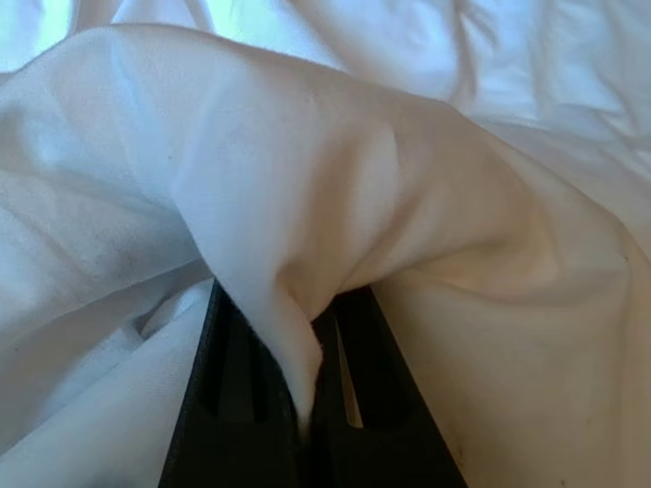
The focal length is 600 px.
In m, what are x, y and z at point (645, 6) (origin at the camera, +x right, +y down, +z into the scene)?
(0.252, -0.189, 0.527)

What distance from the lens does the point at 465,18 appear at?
469mm

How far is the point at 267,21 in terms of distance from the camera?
39.4cm

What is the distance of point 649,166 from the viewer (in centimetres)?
39.1

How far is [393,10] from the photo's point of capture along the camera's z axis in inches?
17.89

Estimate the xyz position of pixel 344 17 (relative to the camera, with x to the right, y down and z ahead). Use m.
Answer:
(0.013, -0.159, 0.434)

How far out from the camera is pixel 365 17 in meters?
0.440

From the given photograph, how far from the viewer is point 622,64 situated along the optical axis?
1.514ft

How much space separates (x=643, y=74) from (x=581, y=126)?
0.096 meters

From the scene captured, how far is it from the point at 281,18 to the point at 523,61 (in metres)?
0.170

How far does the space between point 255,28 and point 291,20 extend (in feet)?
0.080

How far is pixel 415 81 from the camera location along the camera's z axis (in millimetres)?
393

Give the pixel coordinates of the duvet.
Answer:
[283,203]

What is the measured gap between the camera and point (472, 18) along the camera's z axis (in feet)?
1.550
